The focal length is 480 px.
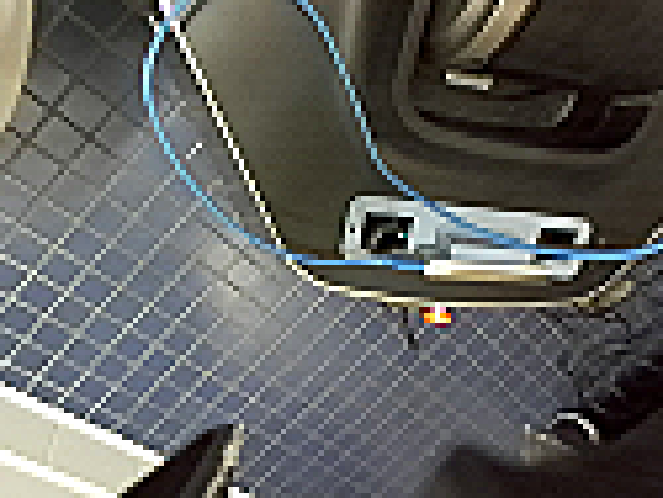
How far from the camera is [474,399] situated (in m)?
0.967

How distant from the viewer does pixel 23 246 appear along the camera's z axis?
610 millimetres

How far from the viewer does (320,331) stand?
0.797 meters

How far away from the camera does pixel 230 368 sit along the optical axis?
77.6 cm

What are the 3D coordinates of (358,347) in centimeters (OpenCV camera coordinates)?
(4.5, 17.2, 83.3)

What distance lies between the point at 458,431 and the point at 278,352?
0.455 meters

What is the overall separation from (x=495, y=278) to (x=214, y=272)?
446 millimetres

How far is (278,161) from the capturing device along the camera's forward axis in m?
0.330

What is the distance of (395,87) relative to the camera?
1.020 ft

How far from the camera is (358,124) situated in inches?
13.29

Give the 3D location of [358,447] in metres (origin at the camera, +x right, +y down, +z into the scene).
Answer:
(0.051, 0.393, 0.933)

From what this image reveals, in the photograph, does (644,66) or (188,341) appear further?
(188,341)

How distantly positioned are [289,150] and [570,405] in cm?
99.7

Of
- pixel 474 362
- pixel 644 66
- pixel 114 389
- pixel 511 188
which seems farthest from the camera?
pixel 474 362

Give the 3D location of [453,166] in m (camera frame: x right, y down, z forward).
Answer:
(0.091, -0.062, 0.367)

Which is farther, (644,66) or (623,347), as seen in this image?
(623,347)

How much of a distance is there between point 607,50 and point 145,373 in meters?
0.714

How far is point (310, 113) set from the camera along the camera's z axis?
0.327m

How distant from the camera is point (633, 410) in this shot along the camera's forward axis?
1.127m

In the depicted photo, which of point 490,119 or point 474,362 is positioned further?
point 474,362

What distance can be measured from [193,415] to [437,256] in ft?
1.989

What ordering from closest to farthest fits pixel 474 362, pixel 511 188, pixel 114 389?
pixel 511 188 → pixel 114 389 → pixel 474 362

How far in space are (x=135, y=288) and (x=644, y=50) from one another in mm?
631
